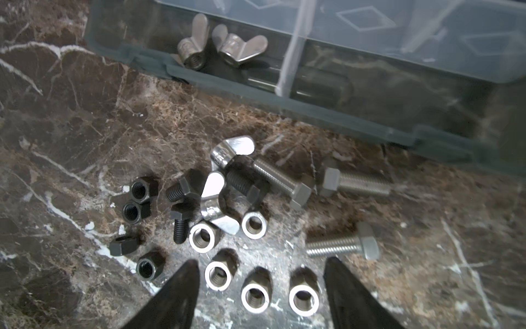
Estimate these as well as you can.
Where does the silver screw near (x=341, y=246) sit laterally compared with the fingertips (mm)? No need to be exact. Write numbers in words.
Right fifty-eight millimetres.
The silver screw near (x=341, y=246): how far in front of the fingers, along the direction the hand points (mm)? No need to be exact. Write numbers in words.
Thirty-six millimetres.
